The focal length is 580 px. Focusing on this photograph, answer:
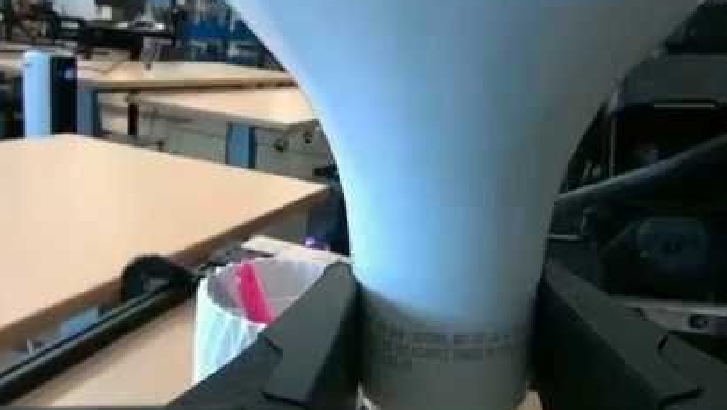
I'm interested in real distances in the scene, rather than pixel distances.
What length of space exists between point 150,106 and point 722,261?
2328 mm

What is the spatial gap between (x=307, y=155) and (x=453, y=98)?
2.385 m

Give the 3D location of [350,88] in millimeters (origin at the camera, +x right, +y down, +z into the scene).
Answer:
(-2, -16, 79)

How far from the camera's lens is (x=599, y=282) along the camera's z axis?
0.199 metres

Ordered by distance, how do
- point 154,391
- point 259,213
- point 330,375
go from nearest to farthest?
point 330,375 → point 154,391 → point 259,213

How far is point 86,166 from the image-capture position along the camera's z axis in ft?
3.896

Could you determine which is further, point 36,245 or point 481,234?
point 36,245

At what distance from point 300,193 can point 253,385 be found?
109.7cm

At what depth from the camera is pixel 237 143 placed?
2.404 metres

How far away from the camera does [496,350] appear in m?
0.091

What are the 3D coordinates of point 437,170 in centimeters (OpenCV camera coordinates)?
(1.0, -0.5, 8.1)

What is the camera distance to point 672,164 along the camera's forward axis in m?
0.183

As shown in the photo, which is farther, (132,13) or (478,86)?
(132,13)

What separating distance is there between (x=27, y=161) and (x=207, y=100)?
130.7 cm

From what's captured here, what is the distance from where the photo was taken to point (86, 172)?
1142 mm

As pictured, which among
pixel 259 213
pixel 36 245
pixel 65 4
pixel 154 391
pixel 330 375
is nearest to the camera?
pixel 330 375

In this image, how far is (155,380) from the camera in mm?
491

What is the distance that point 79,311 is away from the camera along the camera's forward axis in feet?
2.133

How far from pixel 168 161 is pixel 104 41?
288.9 centimetres

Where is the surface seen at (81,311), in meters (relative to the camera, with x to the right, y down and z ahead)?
(-0.308, 0.115, 0.653)

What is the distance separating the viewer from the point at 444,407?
0.092 meters

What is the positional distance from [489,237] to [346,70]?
0.032 meters

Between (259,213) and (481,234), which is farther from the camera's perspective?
(259,213)
